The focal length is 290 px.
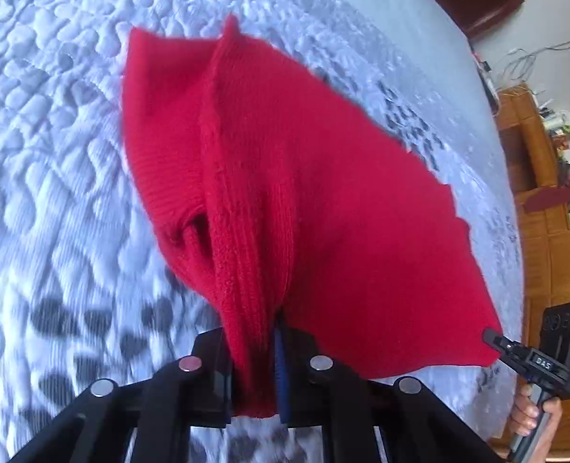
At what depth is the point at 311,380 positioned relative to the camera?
0.234 ft

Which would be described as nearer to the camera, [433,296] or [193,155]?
[193,155]

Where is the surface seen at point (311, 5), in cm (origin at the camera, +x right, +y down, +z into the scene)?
(4.7, -31.9, 31.8)

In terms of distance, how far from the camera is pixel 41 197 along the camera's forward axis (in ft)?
0.357

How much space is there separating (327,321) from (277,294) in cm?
6.5

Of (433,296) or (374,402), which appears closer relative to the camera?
(374,402)

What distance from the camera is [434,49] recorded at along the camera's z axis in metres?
0.630

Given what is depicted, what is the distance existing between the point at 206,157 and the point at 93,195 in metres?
0.069

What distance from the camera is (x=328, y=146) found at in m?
0.198

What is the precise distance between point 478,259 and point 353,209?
41.4cm

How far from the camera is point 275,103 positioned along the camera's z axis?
0.173m

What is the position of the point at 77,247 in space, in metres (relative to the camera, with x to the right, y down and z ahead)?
(-0.104, 0.008, 0.119)

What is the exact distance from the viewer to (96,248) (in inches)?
4.96

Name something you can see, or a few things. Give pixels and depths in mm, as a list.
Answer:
- red knit garment (302, 196): 164 mm

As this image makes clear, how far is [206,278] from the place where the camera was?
11.8 cm

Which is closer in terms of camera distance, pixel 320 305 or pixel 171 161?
pixel 171 161

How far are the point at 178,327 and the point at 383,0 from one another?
0.783 metres

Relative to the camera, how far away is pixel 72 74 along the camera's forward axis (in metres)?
0.126
